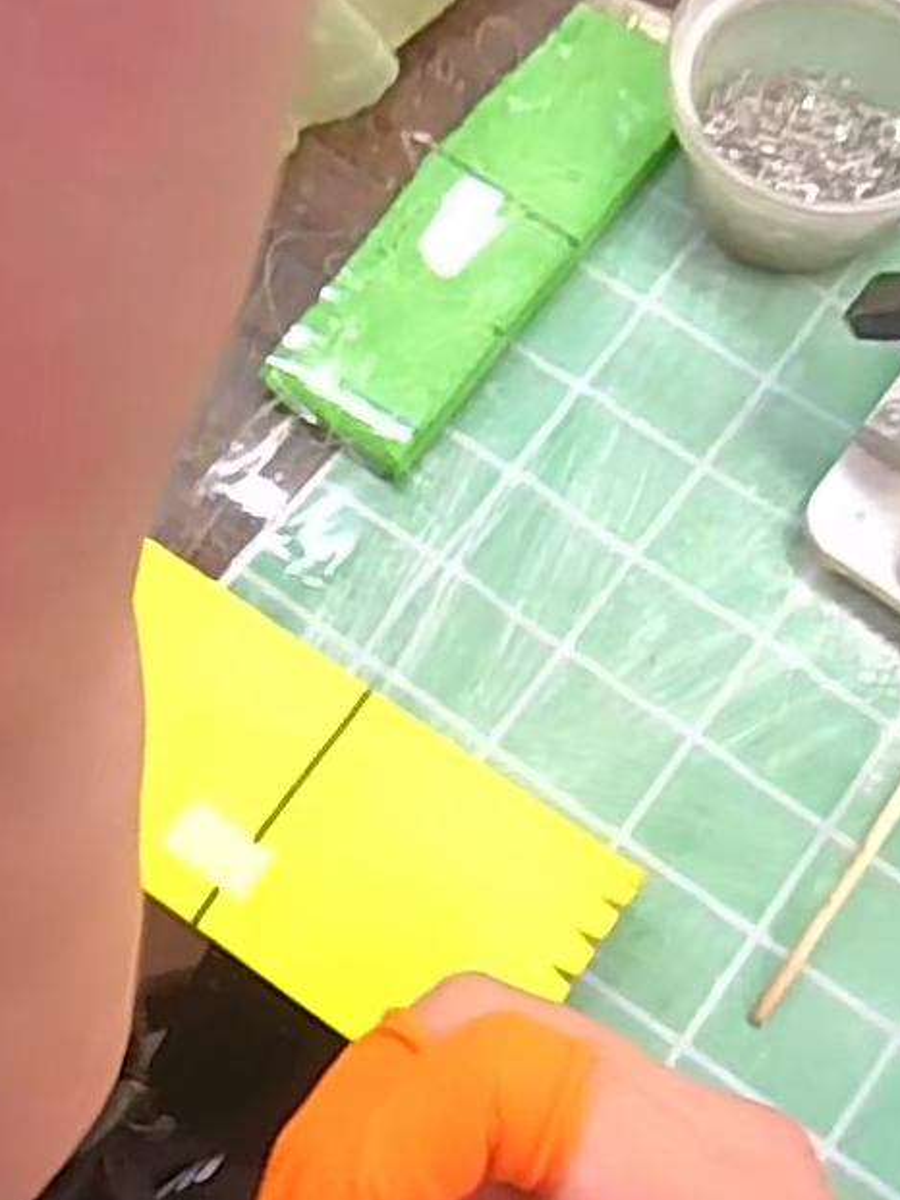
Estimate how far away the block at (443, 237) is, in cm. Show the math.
Edges: (661, 15), (325, 432)
Real size ≈ 17.8 cm
Size in the image = √((661 − 325)² + (432 − 15)²) = 536 px
Focal length ≈ 1250 px
Depth = focal length × real size ÷ size in the image = 1250 × 17.8 ÷ 536 = 41.5 cm
